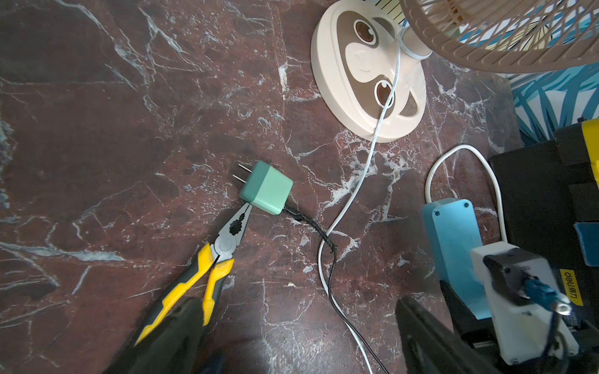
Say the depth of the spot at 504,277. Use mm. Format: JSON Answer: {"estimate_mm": 168}
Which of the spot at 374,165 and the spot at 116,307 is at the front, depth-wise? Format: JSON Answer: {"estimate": "spot at 116,307"}
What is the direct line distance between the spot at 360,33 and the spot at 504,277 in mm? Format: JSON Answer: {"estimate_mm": 323}
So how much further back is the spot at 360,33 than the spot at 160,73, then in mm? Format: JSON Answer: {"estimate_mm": 89}
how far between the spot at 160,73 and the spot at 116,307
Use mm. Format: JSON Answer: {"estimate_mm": 214}
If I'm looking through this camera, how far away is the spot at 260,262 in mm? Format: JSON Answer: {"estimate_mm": 232}
